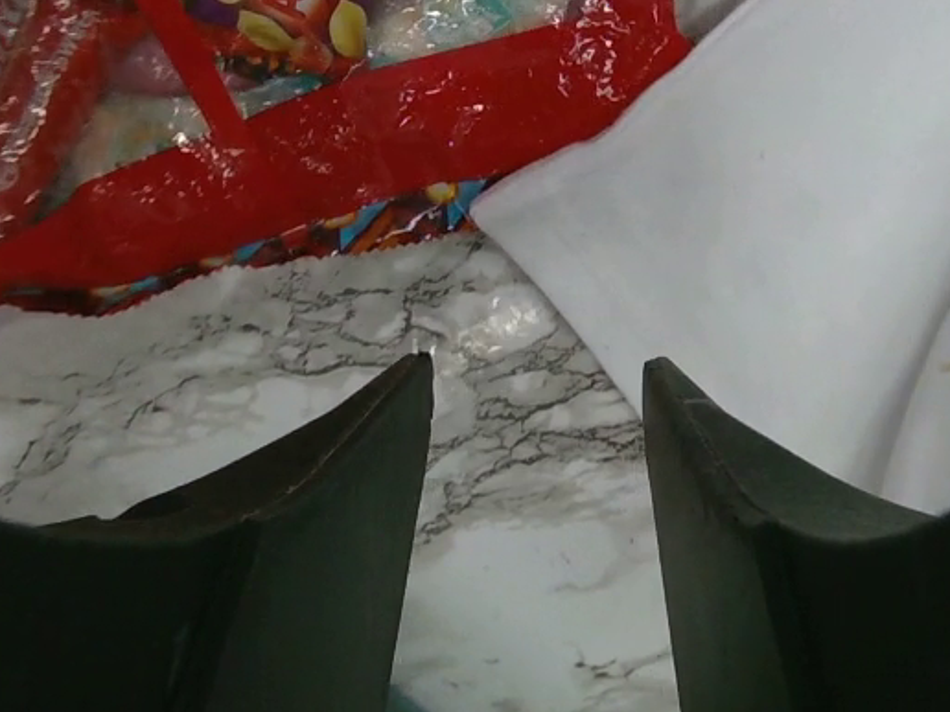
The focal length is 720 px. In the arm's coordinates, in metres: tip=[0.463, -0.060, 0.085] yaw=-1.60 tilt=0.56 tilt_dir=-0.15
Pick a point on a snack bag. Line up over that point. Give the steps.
Snack bag: pixel (341, 34)
Spot straight below the gripper: (529, 286)
Gap right in the image ≈ -0.040 m
Gap up in the image ≈ 0.067 m
Image right, in the arm's axes = (cos(yaw), sin(yaw)) = (cos(-1.60), sin(-1.60)) = (-0.029, -1.000)
Image up, in the arm's axes = (-sin(yaw), cos(yaw)) = (1.000, -0.029)
Move = gap right · image right + gap up · image up = -0.040 · (-0.029, -1.000) + 0.067 · (1.000, -0.029) = (0.068, 0.038) m
New position = tip + move = (0.463, -0.060) + (0.068, 0.038) = (0.531, -0.022) m
Length of the move = √(0.068² + 0.038²) = 0.078 m
Lined up before moving (within 0.02 m)? 0.078 ≥ 0.02, so no
